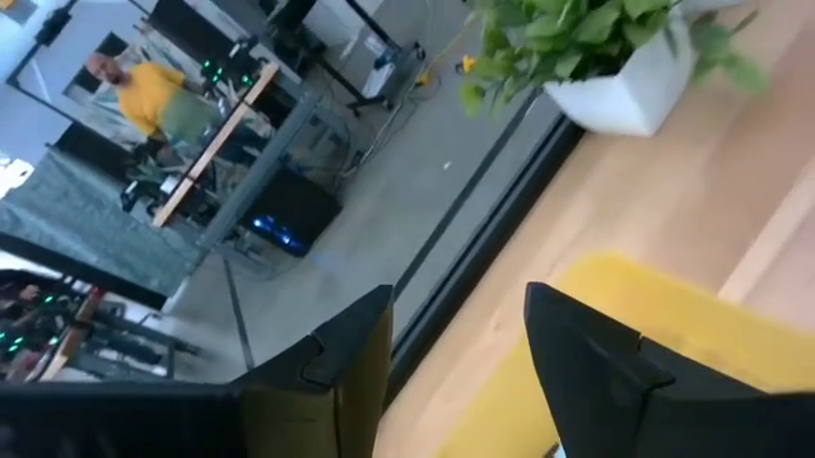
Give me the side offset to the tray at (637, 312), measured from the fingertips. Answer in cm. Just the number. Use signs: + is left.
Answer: -10.7
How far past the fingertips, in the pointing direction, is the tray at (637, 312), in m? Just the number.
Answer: 0.091
